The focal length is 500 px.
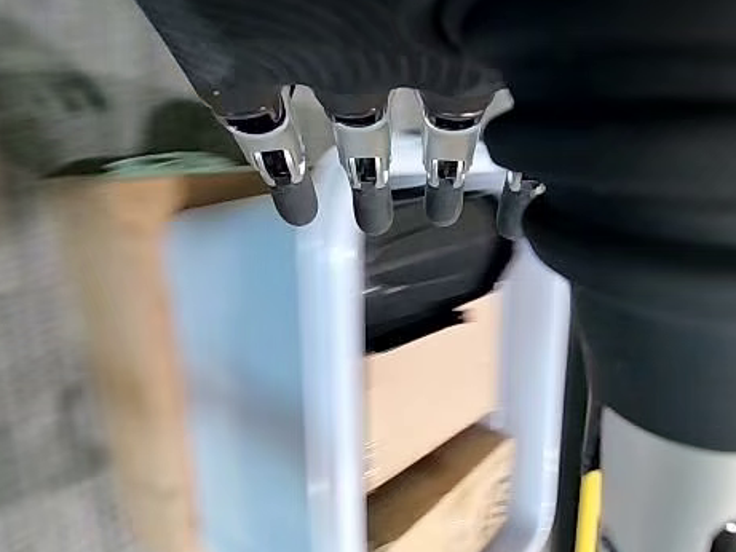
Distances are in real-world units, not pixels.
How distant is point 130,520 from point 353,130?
74.9 cm

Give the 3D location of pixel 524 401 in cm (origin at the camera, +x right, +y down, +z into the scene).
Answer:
(19.0, 15.3, 58.5)

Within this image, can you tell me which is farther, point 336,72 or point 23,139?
point 23,139

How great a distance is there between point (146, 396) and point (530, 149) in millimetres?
551

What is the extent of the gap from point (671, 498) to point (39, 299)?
0.654 meters

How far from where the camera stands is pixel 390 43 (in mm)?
81

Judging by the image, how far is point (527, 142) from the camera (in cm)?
6.2

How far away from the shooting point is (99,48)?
0.564 metres

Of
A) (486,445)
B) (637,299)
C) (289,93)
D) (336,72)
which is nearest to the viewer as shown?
(637,299)

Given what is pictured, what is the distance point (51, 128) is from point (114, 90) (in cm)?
7.7

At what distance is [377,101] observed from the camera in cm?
13.6

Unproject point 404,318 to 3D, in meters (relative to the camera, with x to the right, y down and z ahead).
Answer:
(0.033, 0.039, 0.447)

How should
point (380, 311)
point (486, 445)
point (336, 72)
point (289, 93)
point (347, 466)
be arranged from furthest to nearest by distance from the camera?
point (486, 445)
point (380, 311)
point (347, 466)
point (289, 93)
point (336, 72)

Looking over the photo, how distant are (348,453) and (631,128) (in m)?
0.279

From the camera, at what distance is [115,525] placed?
0.687 m

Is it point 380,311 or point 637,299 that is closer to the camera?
point 637,299

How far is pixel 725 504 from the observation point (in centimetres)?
5.6

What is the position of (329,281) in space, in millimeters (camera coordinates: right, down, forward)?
(-21, 4, 277)

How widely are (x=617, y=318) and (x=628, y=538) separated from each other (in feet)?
0.109

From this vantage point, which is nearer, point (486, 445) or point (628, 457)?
point (628, 457)

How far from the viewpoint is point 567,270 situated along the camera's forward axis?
0.063 metres

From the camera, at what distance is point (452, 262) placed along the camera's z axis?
475 millimetres

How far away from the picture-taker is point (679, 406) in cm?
5.6
